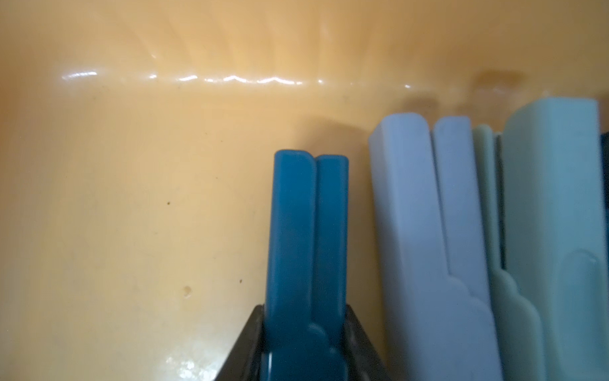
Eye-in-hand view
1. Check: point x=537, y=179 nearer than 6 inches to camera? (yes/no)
yes
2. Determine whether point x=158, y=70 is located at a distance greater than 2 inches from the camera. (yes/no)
yes
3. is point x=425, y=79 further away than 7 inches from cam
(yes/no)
no
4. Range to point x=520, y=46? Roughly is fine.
About 4 inches.
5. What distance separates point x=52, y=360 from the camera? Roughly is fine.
Close to 4 inches.
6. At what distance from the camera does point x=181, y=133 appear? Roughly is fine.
About 5 inches.
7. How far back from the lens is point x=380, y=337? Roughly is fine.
Depth: 4 inches.
